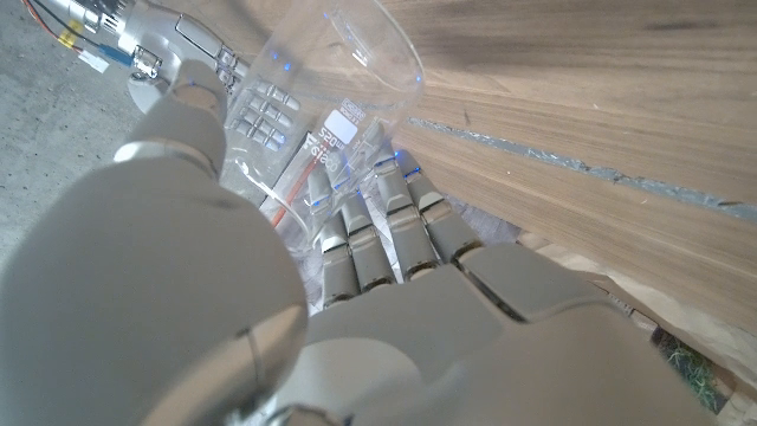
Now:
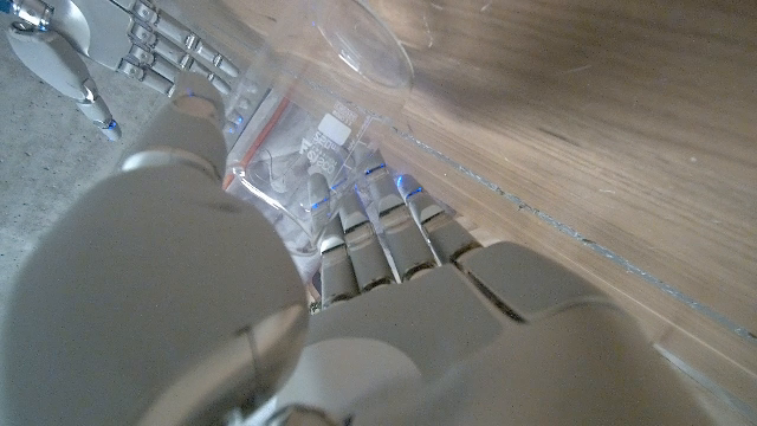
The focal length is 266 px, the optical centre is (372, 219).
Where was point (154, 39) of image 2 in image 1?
[232, 81]
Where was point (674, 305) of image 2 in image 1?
out of view
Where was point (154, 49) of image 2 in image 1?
[232, 88]
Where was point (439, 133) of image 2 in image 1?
[504, 107]
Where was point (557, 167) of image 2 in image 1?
[677, 84]
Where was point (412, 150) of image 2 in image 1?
[468, 152]
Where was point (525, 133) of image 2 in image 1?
[626, 47]
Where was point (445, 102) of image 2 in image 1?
[514, 54]
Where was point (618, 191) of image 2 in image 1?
out of view
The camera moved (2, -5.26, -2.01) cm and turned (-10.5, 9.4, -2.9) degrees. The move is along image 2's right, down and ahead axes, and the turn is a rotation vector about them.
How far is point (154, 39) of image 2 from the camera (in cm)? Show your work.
Match in image 1: (232, 81)
Lens distortion: small, but non-square pixels can throw off triangulation
Depth by eye ≈ 30.6 cm
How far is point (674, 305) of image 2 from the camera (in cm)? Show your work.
Match in image 1: out of view, so can't triangulate
Depth by eye ≈ 23.4 cm
